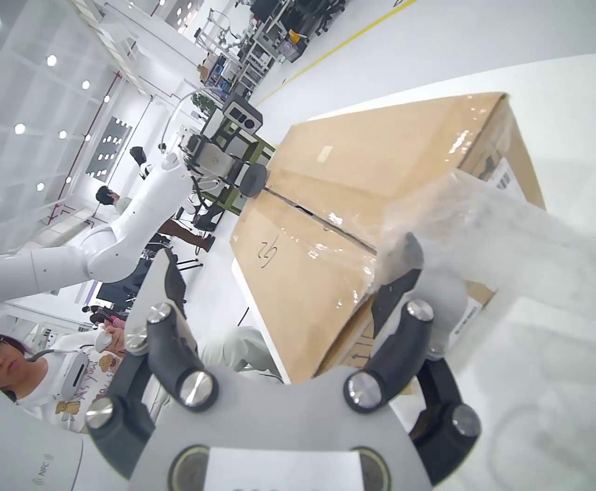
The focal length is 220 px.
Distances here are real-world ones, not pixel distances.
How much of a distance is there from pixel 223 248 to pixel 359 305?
2.77 meters

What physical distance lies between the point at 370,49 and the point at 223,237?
2.67 metres

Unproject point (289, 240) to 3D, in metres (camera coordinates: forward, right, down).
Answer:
(0.242, 0.001, 0.002)

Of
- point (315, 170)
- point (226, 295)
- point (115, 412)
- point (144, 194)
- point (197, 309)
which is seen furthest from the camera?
point (197, 309)

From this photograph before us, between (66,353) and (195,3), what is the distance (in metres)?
6.58

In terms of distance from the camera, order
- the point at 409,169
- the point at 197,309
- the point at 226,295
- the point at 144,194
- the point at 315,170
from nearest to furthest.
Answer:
the point at 409,169 < the point at 315,170 < the point at 144,194 < the point at 226,295 < the point at 197,309

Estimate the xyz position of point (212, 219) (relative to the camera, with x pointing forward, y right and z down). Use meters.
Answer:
(3.316, -1.145, -0.279)

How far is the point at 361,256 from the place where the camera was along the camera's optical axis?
0.515 feet

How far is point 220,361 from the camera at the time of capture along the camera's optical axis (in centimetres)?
85.9

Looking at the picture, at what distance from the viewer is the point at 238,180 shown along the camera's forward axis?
375 millimetres

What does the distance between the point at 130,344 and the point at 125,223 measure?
0.51 m

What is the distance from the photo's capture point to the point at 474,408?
18.5 cm

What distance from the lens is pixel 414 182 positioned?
142mm

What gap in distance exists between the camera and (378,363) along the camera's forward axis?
6.4 cm

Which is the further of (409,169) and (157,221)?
(157,221)

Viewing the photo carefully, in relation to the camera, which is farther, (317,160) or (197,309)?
(197,309)

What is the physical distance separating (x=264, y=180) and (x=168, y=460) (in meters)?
0.35

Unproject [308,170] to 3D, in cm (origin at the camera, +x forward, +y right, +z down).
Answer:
(26.5, 2.4, -8.1)

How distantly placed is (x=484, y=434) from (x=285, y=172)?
0.36 m

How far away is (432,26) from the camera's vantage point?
1.47 meters

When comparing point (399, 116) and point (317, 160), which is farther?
point (317, 160)

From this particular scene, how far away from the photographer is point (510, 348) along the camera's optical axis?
181 mm

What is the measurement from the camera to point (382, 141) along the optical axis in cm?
18.3
